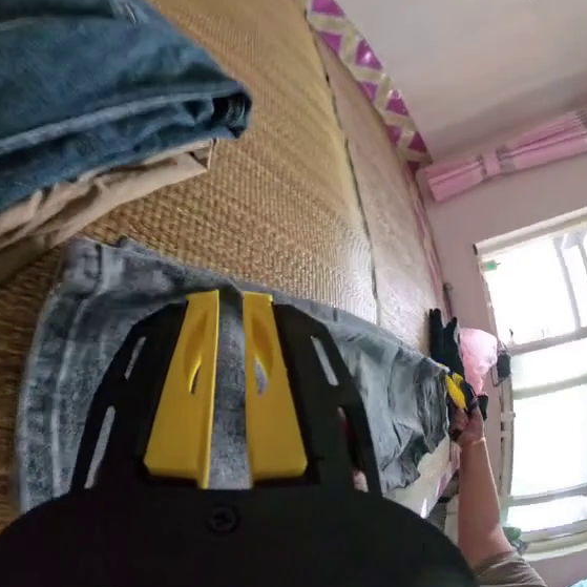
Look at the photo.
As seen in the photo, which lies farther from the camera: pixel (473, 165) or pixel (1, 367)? pixel (473, 165)
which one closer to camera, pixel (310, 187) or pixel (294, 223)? pixel (294, 223)
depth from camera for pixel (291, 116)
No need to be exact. 603 mm
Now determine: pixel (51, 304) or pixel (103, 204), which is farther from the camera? pixel (103, 204)
